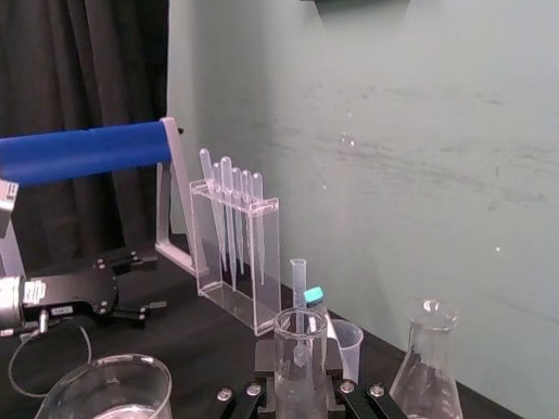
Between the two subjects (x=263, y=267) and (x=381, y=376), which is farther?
(x=263, y=267)

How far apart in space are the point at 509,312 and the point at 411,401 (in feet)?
1.409

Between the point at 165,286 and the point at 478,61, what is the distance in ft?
2.076

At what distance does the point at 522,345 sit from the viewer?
71.8 cm

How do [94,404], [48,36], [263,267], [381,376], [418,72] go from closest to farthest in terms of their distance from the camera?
[94,404] → [381,376] → [263,267] → [418,72] → [48,36]

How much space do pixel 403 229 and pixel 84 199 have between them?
800mm

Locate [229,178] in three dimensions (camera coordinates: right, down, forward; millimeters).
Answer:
(-71, -44, 610)

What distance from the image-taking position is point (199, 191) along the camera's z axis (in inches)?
25.79

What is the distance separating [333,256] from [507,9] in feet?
2.029

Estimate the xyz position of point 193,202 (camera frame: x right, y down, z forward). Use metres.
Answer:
(-0.134, -0.011, 0.669)

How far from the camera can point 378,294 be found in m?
0.954

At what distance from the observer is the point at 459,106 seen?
2.336ft

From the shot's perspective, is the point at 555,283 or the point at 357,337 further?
the point at 555,283

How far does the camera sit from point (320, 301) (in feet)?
1.639

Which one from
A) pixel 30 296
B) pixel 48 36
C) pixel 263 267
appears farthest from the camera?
pixel 48 36

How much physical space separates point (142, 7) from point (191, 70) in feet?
0.946

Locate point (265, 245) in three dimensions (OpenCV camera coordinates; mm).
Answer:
(-19, 49, 582)

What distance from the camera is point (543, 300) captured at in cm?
67.4

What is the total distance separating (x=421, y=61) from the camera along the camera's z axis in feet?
2.448

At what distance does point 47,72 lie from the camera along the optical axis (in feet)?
3.486

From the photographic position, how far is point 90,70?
101.5cm

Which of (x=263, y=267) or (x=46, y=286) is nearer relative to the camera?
(x=46, y=286)

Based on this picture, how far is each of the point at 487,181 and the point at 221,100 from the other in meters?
0.826
